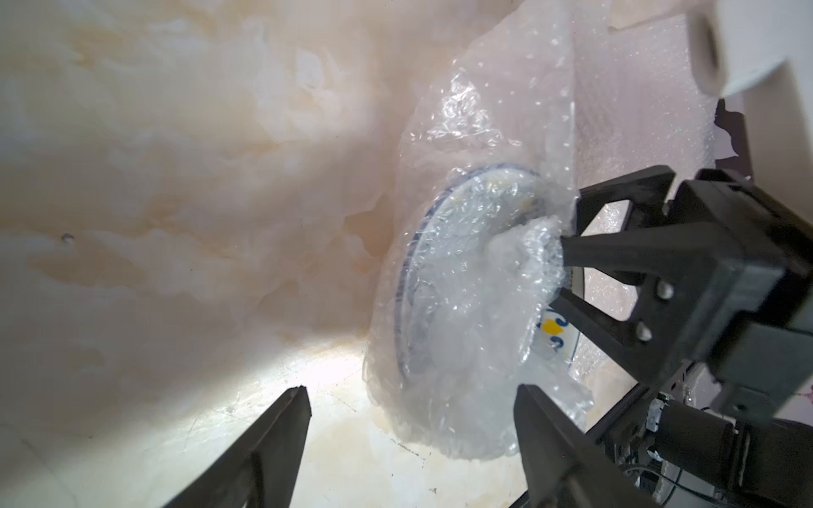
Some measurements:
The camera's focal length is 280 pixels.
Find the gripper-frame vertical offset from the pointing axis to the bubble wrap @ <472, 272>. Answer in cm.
2.5 cm up
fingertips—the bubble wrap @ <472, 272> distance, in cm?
5.4 cm
